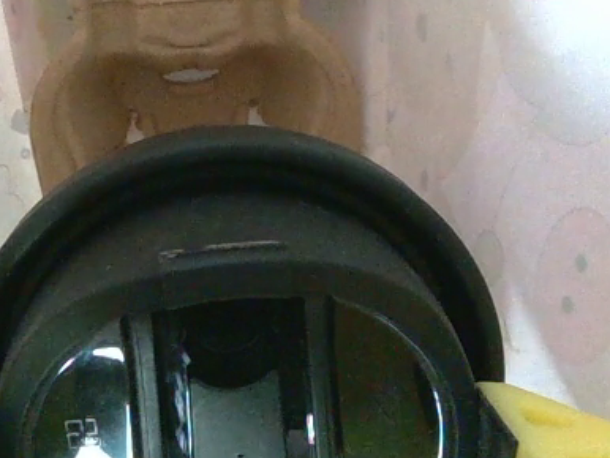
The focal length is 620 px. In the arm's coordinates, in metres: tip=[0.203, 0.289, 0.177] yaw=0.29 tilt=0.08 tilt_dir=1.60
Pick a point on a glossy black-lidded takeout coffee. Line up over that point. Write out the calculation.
Glossy black-lidded takeout coffee: at (231, 403)
Going straight down, the gripper lands at: (237, 423)
Offset right in the picture ~ 0.000 m
Offset up in the picture ~ 0.010 m
Picture right, in the arm's axes = (cos(yaw), sin(yaw)) = (cos(0.29), sin(0.29)) = (0.958, 0.286)
Picture up, in the arm's axes = (-sin(yaw), cos(yaw)) = (-0.286, 0.958)
Move = offset right * picture right + offset up * picture up = 0.000 * (0.958, 0.286) + 0.010 * (-0.286, 0.958) = (-0.003, 0.010) m
New position = tip + move = (0.203, 0.289) + (-0.003, 0.010) = (0.200, 0.299) m
Length of the move = sqrt((-0.003)**2 + 0.010**2) = 0.010 m
Already lined up (within 0.02 m)? 0.010 < 0.02, so yes
